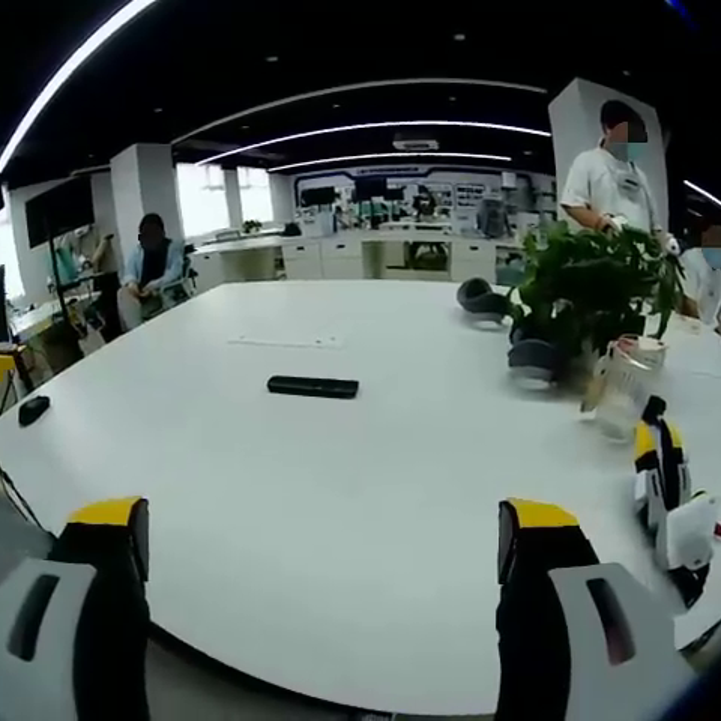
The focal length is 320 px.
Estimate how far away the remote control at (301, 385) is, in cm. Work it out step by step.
Real size ≈ 15.0 cm
Edge pixels: (266, 383), (356, 390)
Size in pixels = √((356 − 266)² + (390 − 383)²) = 90 px
Depth = focal length × real size / size in pixels = 320 × 15.0 / 90 = 53.3 cm
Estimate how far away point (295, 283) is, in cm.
123.6
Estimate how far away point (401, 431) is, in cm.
40.1
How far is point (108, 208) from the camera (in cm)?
344.3
